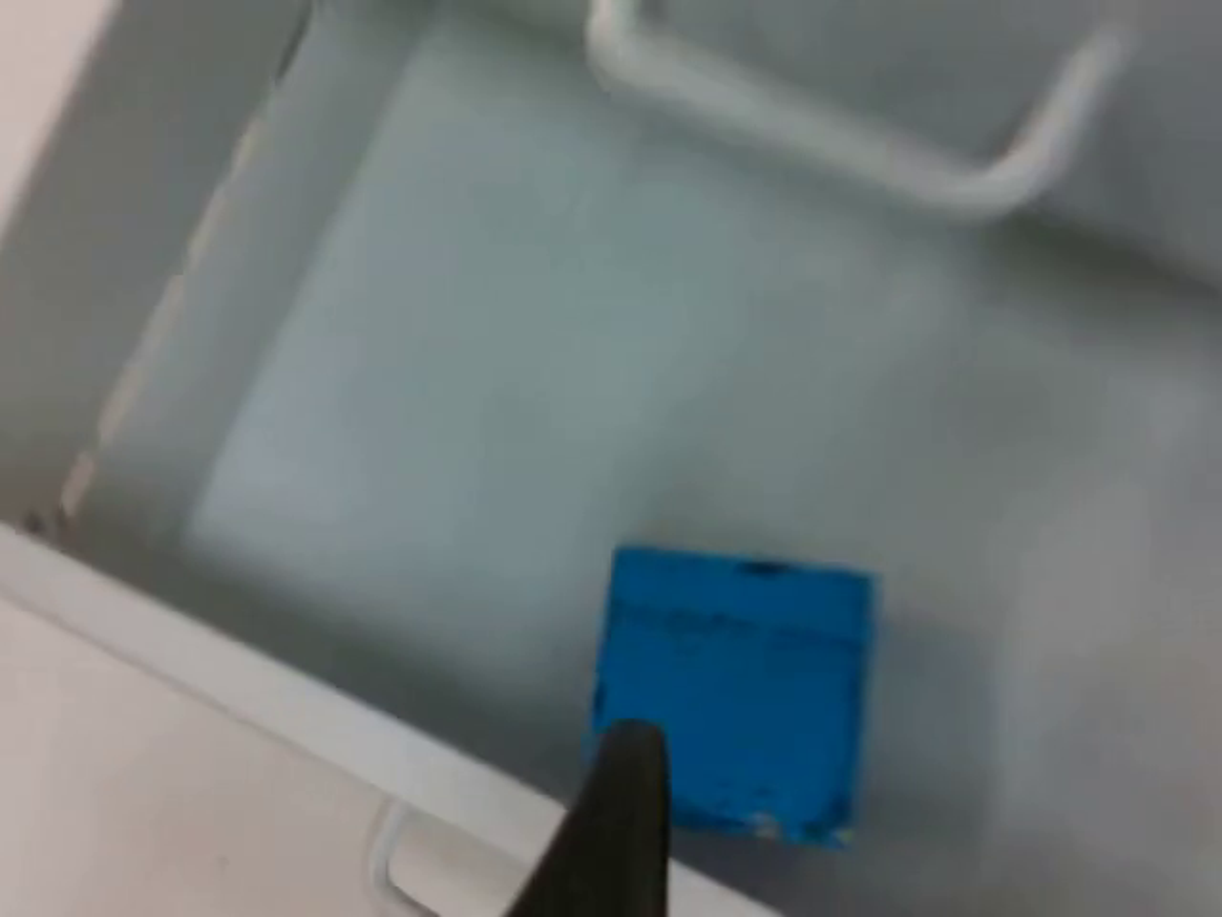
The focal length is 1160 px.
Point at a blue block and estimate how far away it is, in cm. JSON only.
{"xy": [739, 654], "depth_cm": 22.6}
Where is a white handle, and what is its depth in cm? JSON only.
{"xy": [680, 77], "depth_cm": 17.6}
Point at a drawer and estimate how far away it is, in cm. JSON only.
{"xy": [489, 325], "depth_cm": 29.7}
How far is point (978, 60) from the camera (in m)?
0.17
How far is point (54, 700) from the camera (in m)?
0.29
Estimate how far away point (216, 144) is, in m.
0.29
